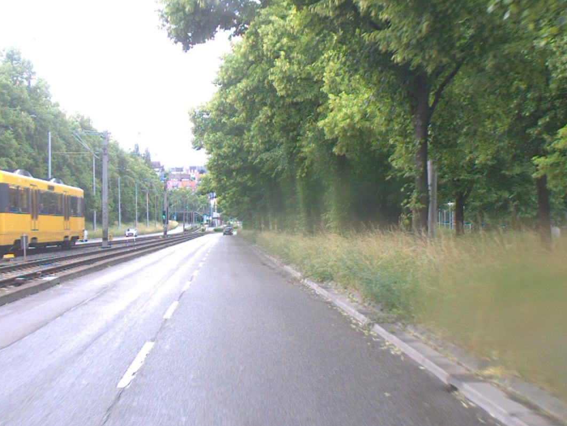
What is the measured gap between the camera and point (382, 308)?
43.1 feet

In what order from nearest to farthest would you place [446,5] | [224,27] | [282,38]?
1. [446,5]
2. [224,27]
3. [282,38]

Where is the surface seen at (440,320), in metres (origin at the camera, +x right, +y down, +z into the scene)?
(1.96, 1.29, 10.89)

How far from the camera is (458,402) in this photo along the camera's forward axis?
24.6 feet

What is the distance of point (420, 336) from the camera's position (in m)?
11.1

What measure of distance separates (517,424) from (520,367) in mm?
1110

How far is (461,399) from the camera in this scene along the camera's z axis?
25.2 ft

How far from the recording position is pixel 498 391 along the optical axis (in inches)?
300

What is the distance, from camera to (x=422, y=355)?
9778mm

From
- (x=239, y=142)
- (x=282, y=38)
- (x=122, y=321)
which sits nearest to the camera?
(x=122, y=321)

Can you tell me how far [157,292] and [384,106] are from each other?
680 cm

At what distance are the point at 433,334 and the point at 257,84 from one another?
17.5 meters

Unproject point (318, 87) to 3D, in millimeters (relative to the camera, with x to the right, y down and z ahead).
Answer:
(1051, -3567, 25732)

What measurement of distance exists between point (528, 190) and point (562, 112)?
14708 mm

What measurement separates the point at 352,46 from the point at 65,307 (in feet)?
28.1

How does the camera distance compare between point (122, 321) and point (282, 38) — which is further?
point (282, 38)

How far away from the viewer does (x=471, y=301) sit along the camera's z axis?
9.96m

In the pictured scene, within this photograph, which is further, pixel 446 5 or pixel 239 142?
pixel 239 142

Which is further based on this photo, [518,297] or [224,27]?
[224,27]

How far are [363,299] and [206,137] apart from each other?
3234 cm

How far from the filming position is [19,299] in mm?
16482

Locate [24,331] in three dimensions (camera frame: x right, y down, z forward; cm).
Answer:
(-360, 156, 1179)

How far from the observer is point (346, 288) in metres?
18.3
